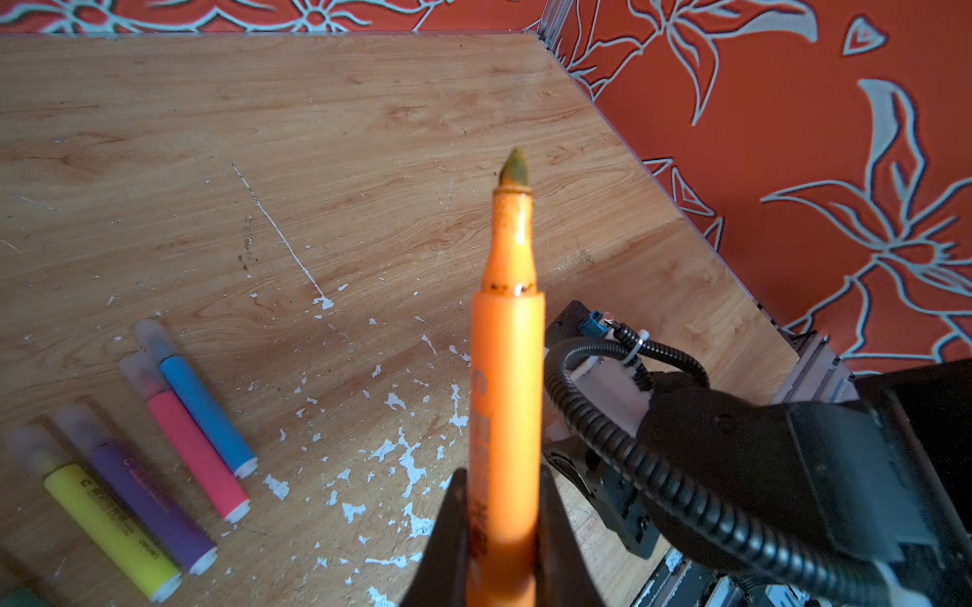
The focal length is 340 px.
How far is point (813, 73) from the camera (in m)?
0.454
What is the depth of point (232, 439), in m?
0.241
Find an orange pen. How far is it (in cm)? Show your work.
Pixel: (508, 368)
Edges: (471, 377), (542, 379)
Apparent size = √((542 - 471)² + (379 - 377)²) = 71 px
Actual size ≈ 1.5 cm
Distance = focal length · actual size / apparent size = 340 · 1.5 / 71 = 7.2 cm
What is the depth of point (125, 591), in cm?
20.5
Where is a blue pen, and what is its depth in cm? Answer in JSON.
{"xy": [205, 409], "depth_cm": 24.3}
